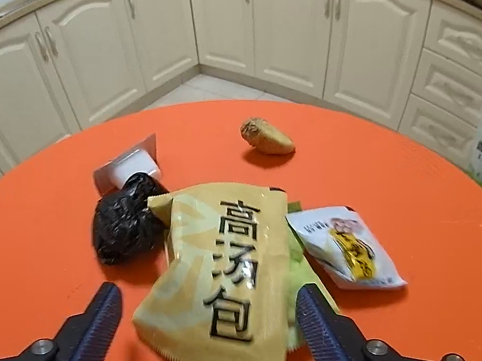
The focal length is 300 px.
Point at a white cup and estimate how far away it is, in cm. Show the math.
Pixel: (128, 169)
Edges: (93, 173), (155, 158)
Apparent span = sqrt((155 - 93)**2 + (173 - 158)**2) = 64 px
True span ~ 4.1 cm
Depth = focal length * true span / apparent span = 300 * 4.1 / 64 = 19.2 cm
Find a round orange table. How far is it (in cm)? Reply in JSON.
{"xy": [449, 239], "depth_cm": 14.8}
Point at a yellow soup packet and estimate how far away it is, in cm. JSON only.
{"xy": [223, 282], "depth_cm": 11.8}
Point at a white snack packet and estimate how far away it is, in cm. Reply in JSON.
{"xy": [348, 249], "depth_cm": 13.4}
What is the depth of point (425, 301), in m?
0.13
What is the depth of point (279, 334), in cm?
10.7
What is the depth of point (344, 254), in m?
0.13
